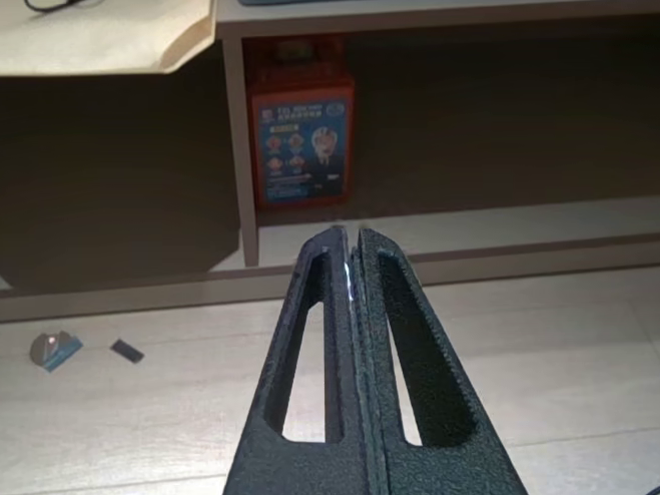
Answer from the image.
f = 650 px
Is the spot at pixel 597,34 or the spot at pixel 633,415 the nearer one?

spot at pixel 633,415

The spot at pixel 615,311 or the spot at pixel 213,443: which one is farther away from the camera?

spot at pixel 615,311

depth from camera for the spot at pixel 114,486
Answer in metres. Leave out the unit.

0.728

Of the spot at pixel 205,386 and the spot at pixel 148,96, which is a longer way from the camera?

spot at pixel 148,96

